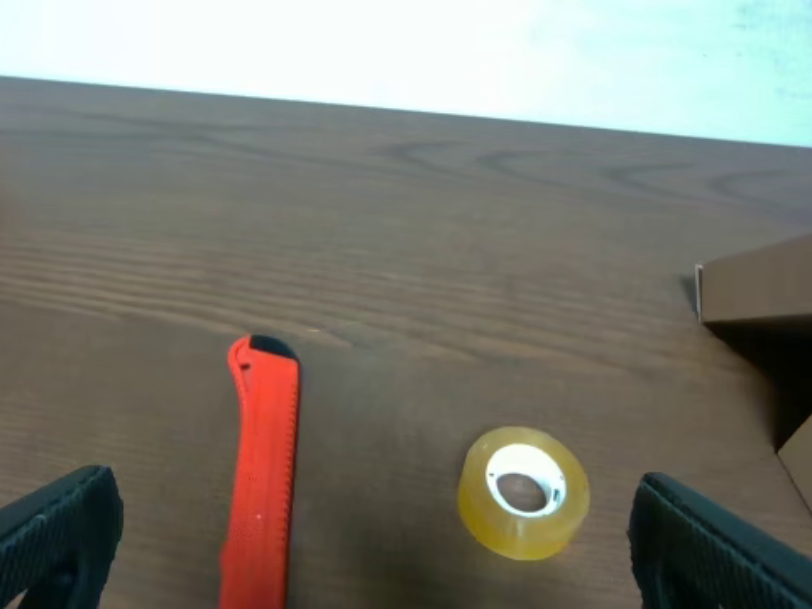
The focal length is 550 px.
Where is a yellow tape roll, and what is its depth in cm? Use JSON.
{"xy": [526, 533], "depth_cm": 22.3}
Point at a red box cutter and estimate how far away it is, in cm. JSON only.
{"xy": [263, 362], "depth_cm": 28.2}
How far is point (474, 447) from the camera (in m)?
0.253
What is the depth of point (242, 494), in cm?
23.1
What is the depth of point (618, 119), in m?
0.545
